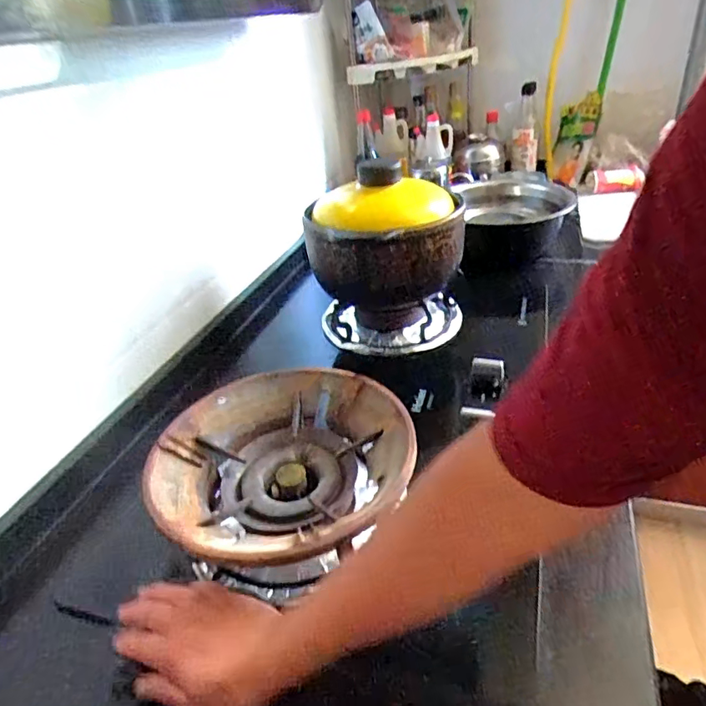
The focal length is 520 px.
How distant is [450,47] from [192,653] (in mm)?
1355

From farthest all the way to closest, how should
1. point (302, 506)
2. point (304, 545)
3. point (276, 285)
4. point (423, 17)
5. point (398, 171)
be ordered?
point (423, 17) → point (276, 285) → point (398, 171) → point (302, 506) → point (304, 545)

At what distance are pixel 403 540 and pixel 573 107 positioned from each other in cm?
139.0

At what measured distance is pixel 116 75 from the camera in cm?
74.6

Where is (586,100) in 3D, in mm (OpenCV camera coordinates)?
(606, -656, 1361)

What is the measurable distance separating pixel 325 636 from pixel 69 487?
1.240 ft

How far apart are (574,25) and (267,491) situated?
132.4cm

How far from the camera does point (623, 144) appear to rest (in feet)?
4.34

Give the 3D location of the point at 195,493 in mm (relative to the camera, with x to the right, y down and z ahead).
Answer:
(-148, 132, 493)

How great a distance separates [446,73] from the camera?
1323 mm

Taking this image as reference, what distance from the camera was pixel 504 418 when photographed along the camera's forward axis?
0.27 metres

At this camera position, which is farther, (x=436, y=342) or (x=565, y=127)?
(x=565, y=127)

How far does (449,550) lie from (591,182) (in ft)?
4.09

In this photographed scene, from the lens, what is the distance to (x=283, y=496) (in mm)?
512

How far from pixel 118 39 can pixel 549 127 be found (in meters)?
1.10

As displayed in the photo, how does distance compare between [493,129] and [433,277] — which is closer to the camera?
[433,277]

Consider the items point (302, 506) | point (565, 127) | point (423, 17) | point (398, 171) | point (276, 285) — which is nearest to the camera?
point (302, 506)

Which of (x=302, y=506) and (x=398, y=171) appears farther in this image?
(x=398, y=171)

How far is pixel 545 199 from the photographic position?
3.588 ft

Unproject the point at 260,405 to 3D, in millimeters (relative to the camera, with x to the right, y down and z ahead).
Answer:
(-104, 59, 591)

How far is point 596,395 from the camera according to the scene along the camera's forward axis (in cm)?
24.1

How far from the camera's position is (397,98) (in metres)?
1.29

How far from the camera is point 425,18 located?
1248mm
